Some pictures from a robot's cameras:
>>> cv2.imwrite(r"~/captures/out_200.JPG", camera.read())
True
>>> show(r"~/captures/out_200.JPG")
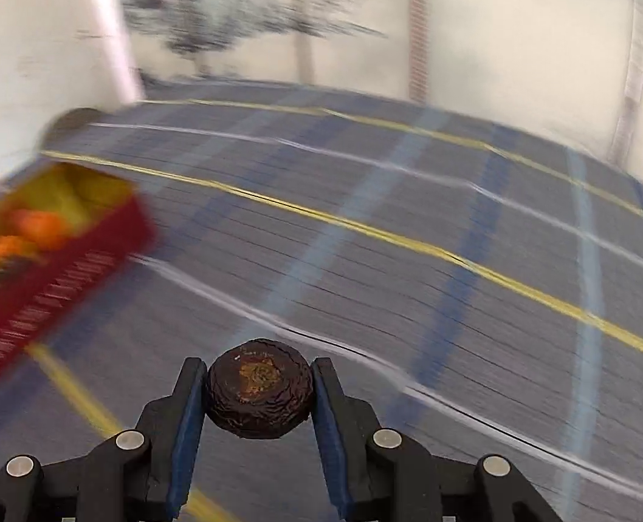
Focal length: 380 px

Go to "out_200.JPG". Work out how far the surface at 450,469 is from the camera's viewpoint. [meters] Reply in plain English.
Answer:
It's about 0.071 m away.
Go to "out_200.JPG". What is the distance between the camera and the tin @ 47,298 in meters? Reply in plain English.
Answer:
The camera is 0.207 m from the tin @ 47,298.
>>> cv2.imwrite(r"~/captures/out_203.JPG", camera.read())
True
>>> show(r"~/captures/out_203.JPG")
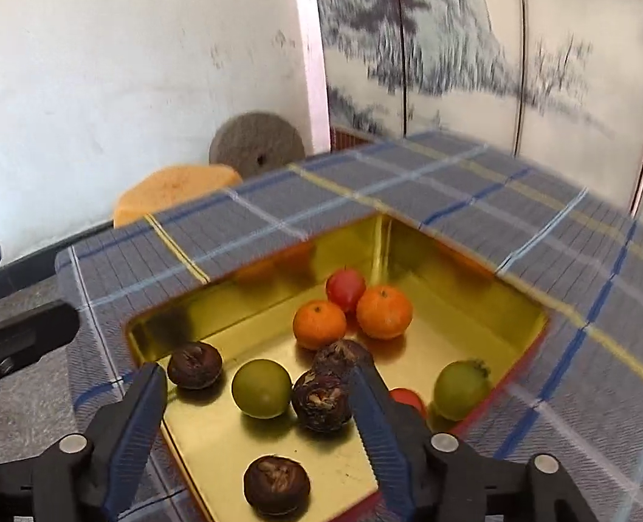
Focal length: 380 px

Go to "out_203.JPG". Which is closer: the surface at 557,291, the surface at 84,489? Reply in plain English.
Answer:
That would be the surface at 84,489.
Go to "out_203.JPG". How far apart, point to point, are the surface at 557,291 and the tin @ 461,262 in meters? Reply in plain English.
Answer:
I get 0.126 m.
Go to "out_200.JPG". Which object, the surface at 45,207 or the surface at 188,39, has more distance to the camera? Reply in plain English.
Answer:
It would be the surface at 188,39.
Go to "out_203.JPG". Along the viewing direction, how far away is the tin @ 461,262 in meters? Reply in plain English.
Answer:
Looks like 0.275 m.
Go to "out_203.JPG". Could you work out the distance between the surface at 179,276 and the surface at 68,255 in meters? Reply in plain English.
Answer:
approx 0.172 m
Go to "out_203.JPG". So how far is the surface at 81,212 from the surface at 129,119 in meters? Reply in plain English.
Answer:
Straight line: 0.459 m.
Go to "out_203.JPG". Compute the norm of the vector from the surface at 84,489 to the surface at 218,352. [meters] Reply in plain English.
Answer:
It comes to 0.191 m.
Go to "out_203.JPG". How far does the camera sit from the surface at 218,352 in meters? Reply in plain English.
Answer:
0.242 m from the camera.
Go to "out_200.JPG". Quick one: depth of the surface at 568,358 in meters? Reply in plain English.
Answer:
0.193 m from the camera.
